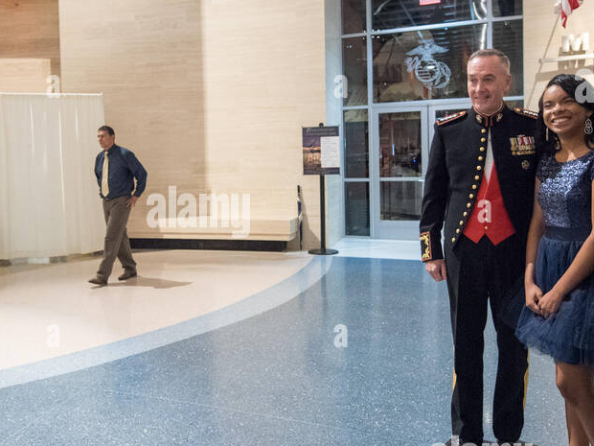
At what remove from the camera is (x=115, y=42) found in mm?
12755

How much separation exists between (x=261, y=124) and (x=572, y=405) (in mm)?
9922

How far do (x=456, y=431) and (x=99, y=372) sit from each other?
2.43 metres

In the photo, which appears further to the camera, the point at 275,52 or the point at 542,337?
the point at 275,52

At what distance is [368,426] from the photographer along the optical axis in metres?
3.78

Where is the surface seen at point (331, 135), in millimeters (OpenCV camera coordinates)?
(487, -1333, 11269)

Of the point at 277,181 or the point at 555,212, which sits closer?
the point at 555,212

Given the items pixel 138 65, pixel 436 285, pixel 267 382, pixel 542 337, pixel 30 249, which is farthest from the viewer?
pixel 138 65

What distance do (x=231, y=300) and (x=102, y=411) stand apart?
3.67 metres

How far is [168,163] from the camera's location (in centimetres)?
1276

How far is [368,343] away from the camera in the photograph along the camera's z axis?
5579 mm

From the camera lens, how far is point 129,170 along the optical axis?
8.61m

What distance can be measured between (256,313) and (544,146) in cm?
409

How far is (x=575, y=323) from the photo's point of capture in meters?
2.77

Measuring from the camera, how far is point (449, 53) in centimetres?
1277

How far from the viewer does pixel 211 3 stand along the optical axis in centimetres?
1254

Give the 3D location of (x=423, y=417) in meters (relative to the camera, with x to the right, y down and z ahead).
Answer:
(0.67, 1.05, 3.94)

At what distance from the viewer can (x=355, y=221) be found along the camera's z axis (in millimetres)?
13376

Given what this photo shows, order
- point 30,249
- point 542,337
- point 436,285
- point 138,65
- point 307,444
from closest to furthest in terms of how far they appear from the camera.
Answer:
point 542,337
point 307,444
point 436,285
point 30,249
point 138,65

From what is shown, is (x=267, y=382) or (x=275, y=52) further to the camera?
(x=275, y=52)

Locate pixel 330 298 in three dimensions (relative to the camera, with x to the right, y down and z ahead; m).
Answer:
(0.33, 0.80, 7.61)

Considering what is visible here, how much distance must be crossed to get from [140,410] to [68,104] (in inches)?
335

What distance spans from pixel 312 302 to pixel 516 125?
426 cm
